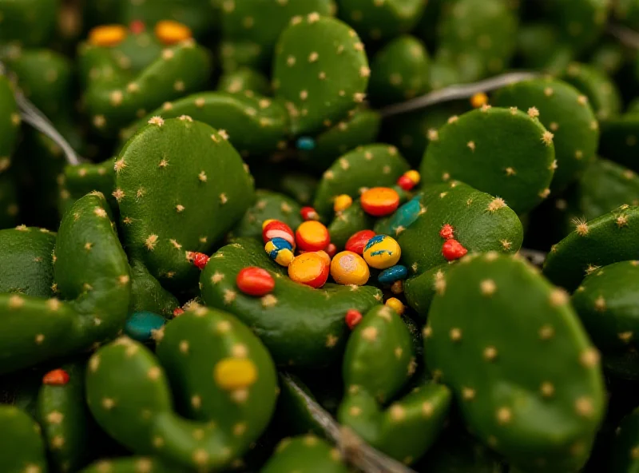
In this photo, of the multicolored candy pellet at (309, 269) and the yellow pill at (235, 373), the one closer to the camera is the yellow pill.
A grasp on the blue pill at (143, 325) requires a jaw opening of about 0.5 inches.
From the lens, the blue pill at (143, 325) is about 10.6 inches away.
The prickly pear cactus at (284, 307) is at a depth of 10.4 inches.
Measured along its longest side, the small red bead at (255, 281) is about 0.4 inches.
